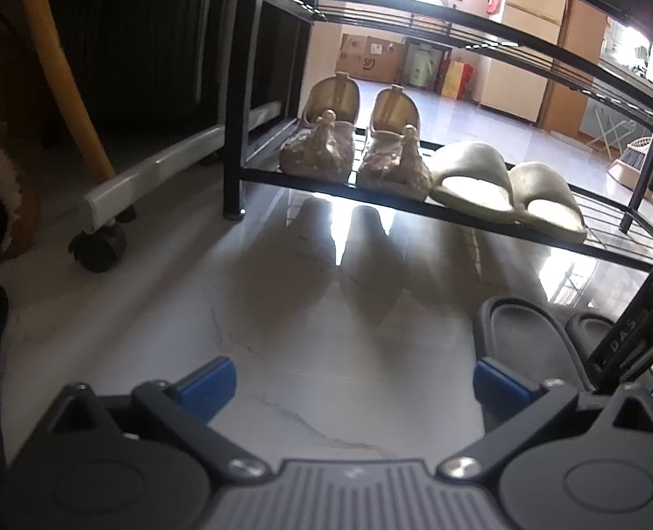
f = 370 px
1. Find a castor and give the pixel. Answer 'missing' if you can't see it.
x=98, y=249
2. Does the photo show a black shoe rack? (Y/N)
Y
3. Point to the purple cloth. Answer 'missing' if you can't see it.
missing
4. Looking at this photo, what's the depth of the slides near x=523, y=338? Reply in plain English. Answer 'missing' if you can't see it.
The depth of the slides near x=523, y=338 is 10.1 inches.
